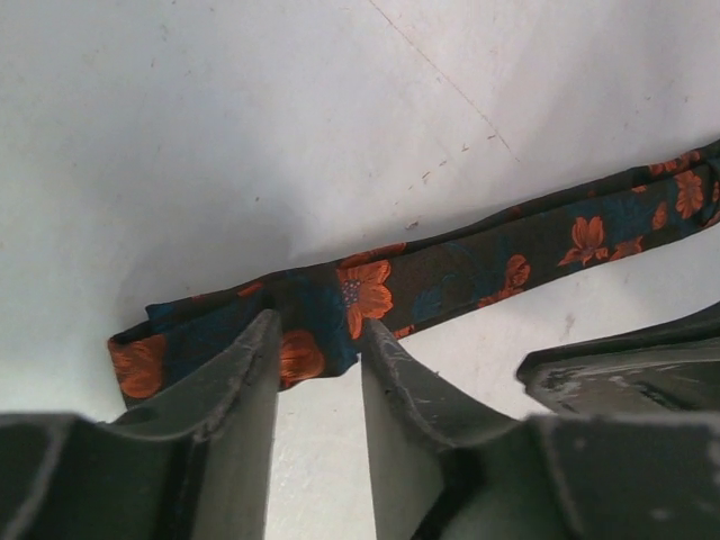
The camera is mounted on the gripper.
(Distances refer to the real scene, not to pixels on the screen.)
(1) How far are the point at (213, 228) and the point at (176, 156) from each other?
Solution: 25 mm
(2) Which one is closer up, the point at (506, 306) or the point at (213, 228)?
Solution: the point at (213, 228)
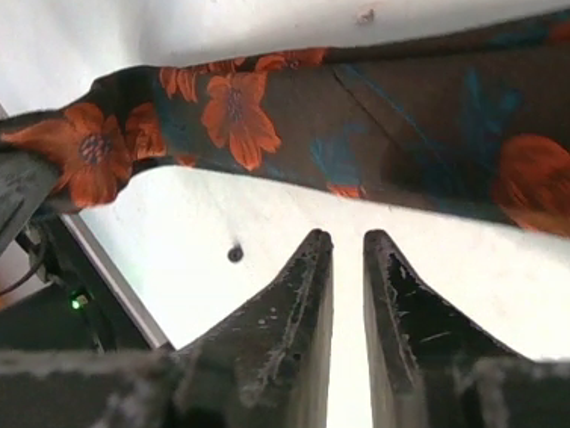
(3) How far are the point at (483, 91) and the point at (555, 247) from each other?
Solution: 41 mm
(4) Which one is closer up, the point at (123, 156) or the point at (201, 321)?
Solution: the point at (123, 156)
